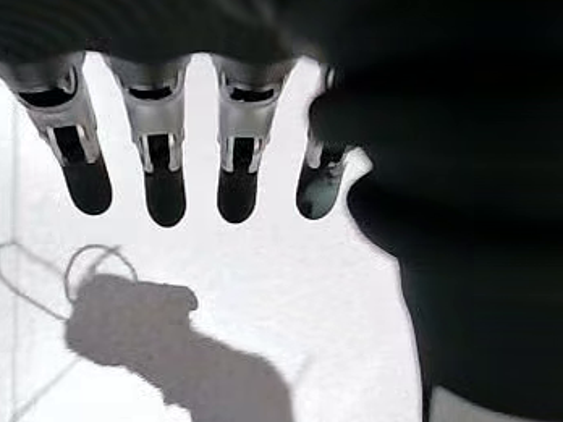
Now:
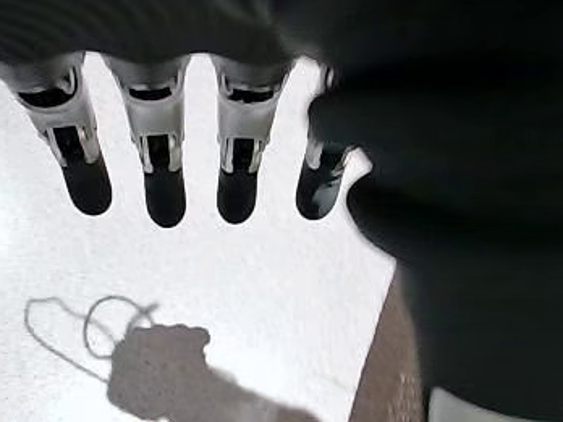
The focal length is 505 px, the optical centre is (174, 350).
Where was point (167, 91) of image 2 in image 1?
on the gripper
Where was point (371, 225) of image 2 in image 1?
on the gripper
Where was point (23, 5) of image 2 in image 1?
on the gripper
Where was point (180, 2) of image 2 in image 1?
on the gripper
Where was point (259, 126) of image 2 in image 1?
on the gripper
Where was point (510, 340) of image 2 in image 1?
on the gripper
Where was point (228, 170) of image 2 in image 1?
on the gripper
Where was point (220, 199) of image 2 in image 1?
on the gripper
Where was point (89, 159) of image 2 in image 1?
on the gripper
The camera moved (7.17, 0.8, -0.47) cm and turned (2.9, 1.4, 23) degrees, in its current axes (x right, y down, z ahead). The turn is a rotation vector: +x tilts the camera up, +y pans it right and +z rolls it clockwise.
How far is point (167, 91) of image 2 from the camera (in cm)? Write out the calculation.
Same point in image 1: it moves with the camera, so can't triangulate
Depth by eye ≈ 14.0 cm
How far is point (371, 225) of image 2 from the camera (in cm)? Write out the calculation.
Same point in image 1: it moves with the camera, so can't triangulate
Depth by eye ≈ 7.3 cm
